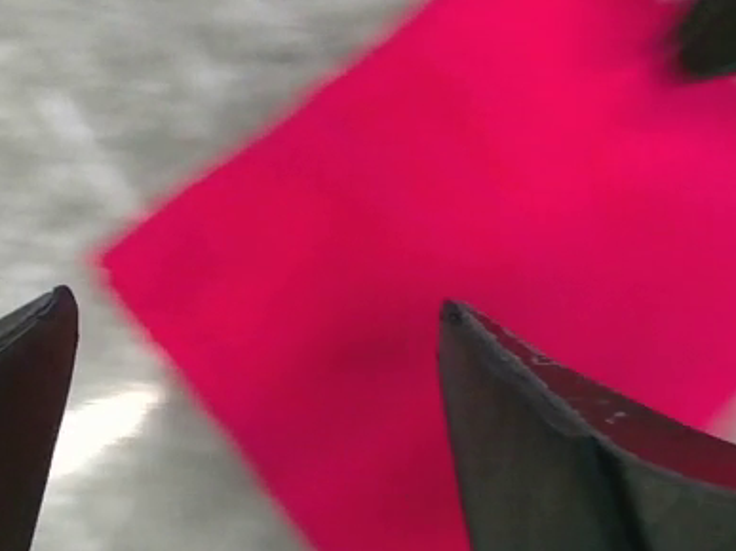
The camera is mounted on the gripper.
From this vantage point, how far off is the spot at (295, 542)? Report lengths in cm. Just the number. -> 29.5
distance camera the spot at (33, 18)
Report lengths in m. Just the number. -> 0.309
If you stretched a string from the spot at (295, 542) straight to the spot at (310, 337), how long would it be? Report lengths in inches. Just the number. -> 3.1
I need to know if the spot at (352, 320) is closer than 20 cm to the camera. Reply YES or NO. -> NO
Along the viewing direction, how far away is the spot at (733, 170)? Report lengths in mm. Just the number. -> 359
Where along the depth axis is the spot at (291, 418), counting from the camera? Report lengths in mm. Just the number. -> 295
